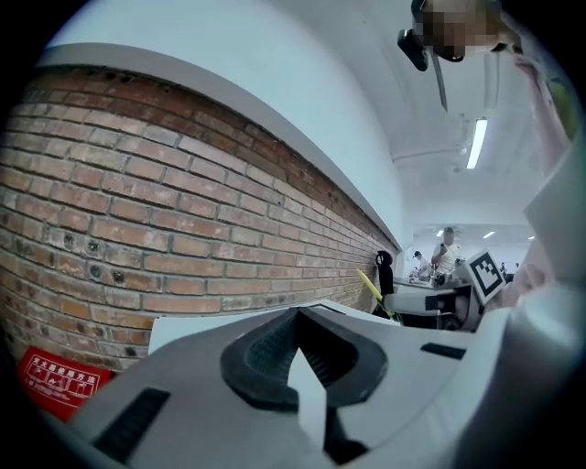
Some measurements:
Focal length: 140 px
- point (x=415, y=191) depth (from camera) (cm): 259
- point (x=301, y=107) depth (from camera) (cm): 43
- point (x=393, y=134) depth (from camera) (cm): 171
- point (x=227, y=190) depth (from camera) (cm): 41
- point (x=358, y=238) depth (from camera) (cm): 111
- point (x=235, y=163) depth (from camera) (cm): 42
